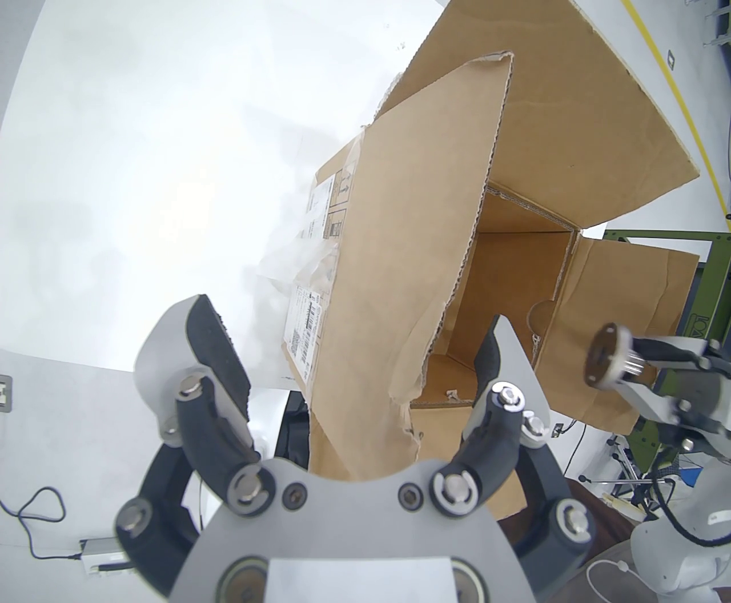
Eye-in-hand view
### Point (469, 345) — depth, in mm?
455

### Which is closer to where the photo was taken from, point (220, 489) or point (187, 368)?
point (220, 489)

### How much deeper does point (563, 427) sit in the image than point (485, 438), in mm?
1951

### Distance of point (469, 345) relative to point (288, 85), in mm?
451

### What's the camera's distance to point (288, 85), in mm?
318

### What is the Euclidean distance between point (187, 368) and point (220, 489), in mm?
39

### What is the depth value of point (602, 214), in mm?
281

